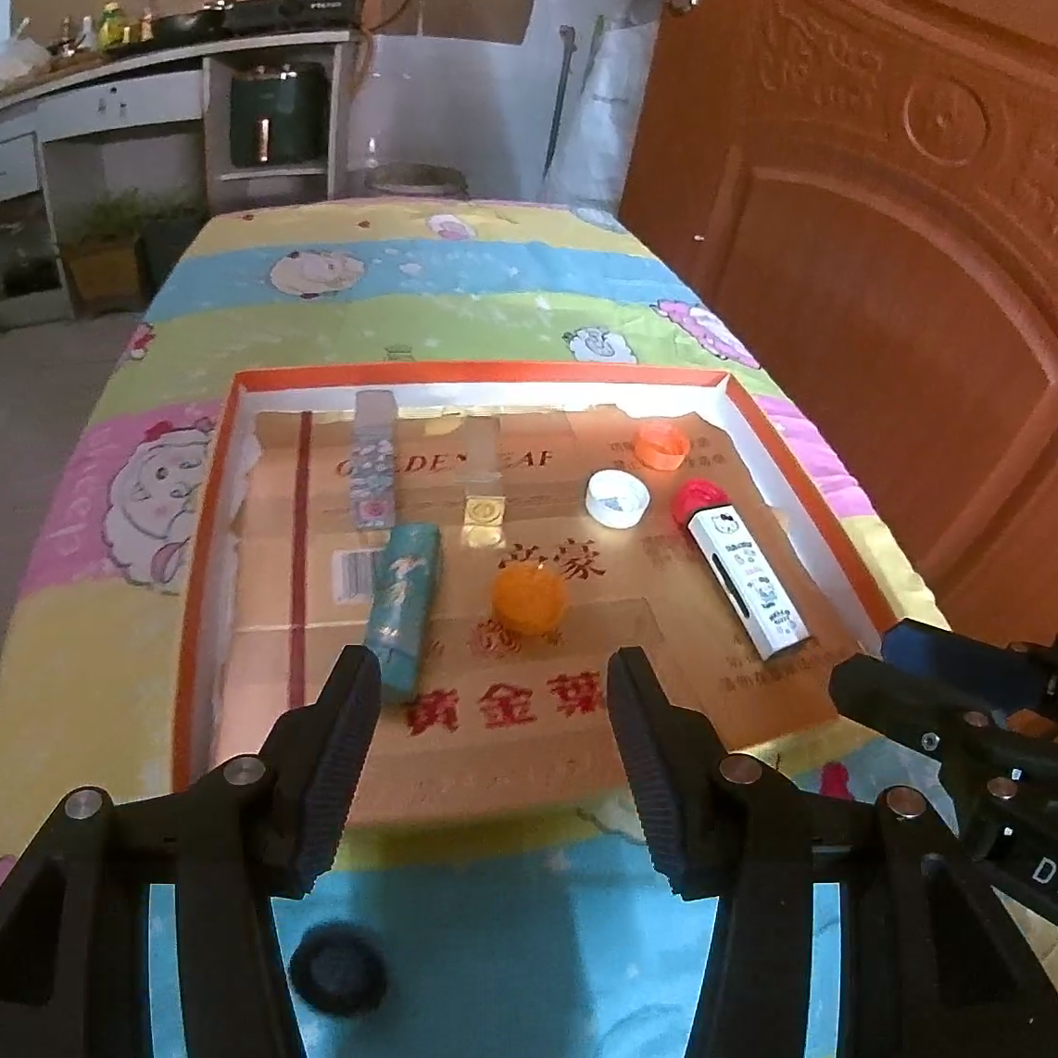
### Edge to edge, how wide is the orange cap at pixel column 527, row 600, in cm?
Around 3.1cm across.

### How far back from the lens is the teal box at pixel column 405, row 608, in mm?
It's about 211mm away.

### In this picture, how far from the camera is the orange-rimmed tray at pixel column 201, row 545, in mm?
About 206mm from the camera.

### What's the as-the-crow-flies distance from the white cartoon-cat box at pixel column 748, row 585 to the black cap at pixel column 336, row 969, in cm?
Somewhere around 22.1cm.

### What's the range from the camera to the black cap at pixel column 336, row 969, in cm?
13.0cm or so.

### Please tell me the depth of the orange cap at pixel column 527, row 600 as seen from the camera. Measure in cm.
The depth is 22.6cm.

